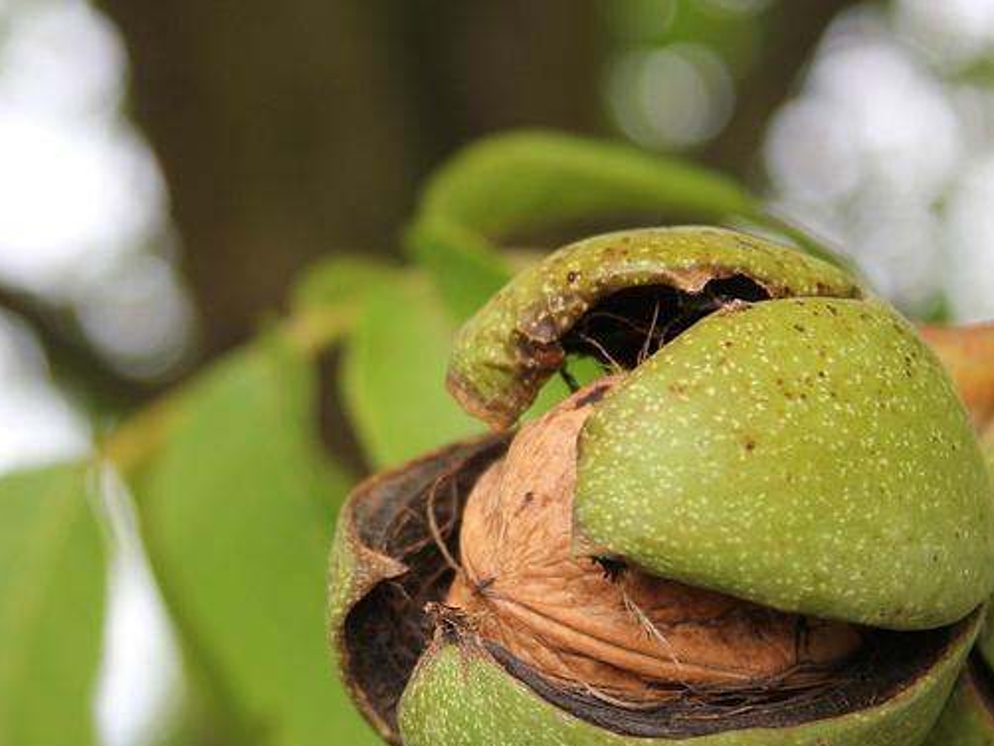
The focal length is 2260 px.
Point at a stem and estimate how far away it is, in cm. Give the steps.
Pixel: (167, 406)
Edges: (103, 458), (341, 313)
Size in pixels = sqrt((341 - 103)^2 + (458 - 313)^2) = 279 px
Real size ≈ 3.0 cm
Depth = focal length * real size / size in pixels = 2260 * 3.0 / 279 = 24.3 cm
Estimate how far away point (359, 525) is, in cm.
16.8
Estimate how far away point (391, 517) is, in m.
0.17
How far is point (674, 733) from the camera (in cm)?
15.4
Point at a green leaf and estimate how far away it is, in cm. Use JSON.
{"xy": [276, 632], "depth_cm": 22.7}
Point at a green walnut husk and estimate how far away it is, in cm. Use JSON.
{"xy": [680, 519], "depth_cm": 15.2}
